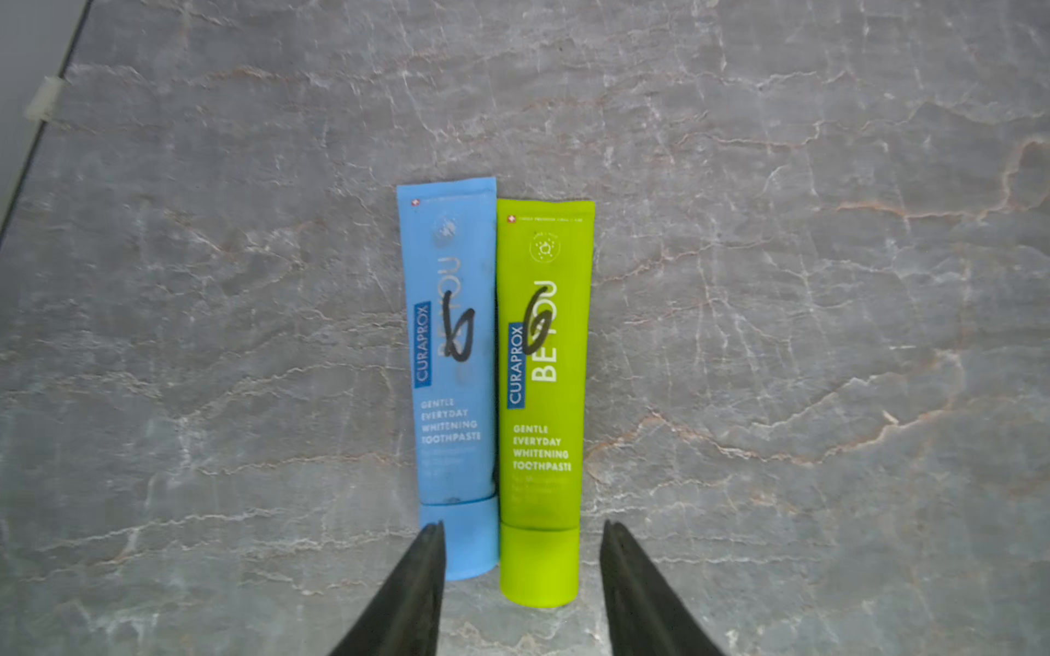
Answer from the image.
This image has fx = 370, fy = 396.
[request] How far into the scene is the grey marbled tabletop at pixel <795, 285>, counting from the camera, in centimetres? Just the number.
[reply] 16.9
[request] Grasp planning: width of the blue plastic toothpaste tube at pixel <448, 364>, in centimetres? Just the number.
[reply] 3.2
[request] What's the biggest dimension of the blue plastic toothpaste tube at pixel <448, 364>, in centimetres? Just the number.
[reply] 15.1
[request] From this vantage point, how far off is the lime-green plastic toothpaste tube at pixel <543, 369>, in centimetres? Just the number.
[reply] 14.4
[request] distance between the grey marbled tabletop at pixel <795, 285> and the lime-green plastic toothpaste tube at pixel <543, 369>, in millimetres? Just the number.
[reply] 125
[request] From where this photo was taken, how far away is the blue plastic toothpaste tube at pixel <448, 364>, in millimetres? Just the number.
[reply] 142
